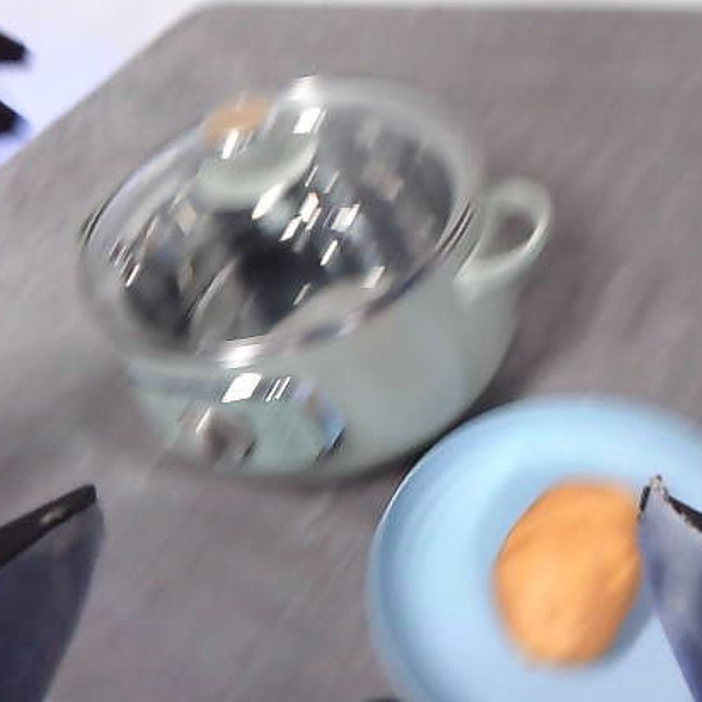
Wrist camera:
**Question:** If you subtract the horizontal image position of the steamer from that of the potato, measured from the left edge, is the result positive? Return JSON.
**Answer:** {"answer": "yes"}

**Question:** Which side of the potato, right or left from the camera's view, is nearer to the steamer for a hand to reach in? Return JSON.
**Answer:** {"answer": "left"}

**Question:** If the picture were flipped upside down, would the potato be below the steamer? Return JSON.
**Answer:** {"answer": "no"}

